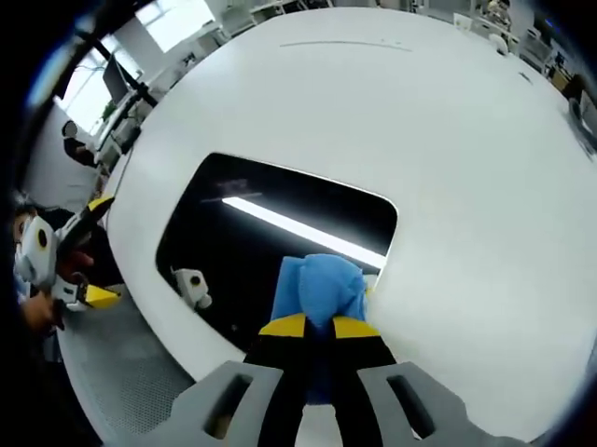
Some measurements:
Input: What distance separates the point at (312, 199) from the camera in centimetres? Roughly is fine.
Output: 16
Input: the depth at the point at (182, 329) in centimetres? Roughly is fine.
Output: 16
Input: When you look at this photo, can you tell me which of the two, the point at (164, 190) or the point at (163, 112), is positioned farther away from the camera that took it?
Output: point at (163, 112)
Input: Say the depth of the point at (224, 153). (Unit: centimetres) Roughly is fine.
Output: 20
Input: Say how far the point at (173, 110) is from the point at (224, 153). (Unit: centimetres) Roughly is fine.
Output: 35
